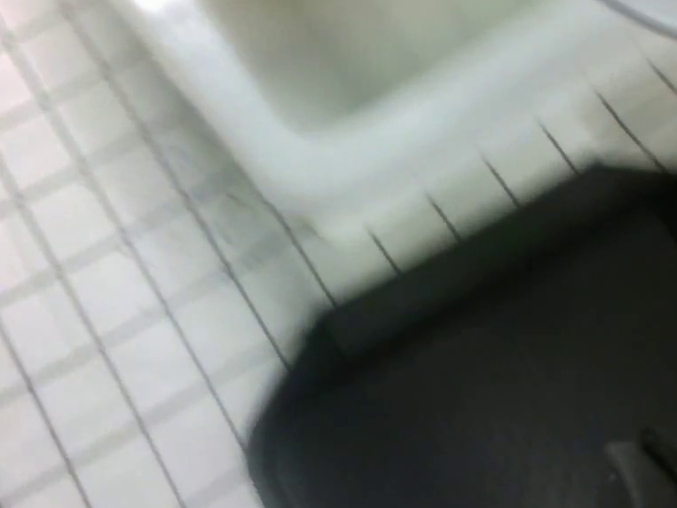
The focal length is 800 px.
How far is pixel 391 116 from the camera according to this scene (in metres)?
0.31

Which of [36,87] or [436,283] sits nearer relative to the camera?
[436,283]

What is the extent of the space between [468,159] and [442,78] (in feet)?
0.49

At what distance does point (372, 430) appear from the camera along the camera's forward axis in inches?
16.11

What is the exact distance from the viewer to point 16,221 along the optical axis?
45.8cm

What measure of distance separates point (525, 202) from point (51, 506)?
0.29 m

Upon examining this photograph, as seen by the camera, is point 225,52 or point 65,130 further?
point 65,130

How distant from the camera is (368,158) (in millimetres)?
305

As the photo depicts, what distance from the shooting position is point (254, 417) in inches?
16.28

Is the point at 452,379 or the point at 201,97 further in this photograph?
the point at 452,379

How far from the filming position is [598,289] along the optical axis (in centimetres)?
43.4

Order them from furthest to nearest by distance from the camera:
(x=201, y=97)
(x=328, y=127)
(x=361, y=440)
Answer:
1. (x=328, y=127)
2. (x=361, y=440)
3. (x=201, y=97)

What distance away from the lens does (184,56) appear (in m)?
0.33

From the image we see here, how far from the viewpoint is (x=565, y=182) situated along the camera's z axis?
1.416 ft

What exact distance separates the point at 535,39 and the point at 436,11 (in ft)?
0.61

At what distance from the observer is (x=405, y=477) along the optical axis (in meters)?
0.40

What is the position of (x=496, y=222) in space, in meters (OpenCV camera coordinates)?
(0.083, -0.017, 0.423)

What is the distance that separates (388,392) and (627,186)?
17.2 cm

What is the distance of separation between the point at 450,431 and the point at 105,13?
0.33m

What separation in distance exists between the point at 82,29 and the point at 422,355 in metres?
0.29

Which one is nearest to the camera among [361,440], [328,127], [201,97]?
[201,97]

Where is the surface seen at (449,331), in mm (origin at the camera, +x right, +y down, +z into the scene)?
(59, 42, 427)

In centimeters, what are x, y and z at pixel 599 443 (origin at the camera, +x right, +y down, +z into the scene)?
(13.4, 9.7, 40.6)
